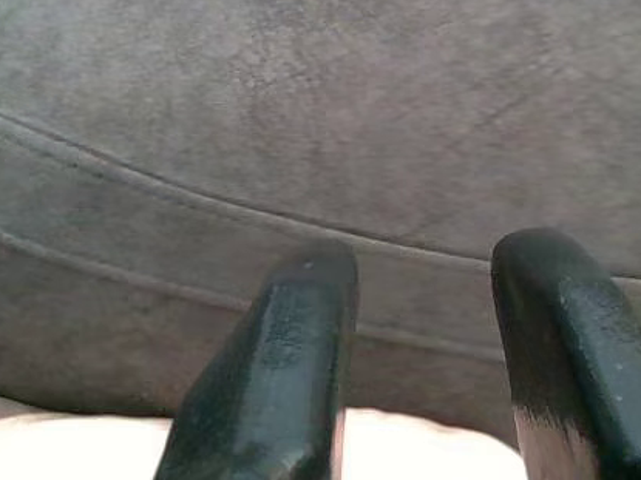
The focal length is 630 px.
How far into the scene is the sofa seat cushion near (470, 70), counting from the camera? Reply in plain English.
About 21.8 cm from the camera.
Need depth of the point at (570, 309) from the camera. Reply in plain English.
Its depth is about 6.8 cm.
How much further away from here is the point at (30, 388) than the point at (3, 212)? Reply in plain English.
The point at (30, 388) is farther by 5.7 cm.
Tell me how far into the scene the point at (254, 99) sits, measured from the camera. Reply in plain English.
Maybe 22.0 cm.
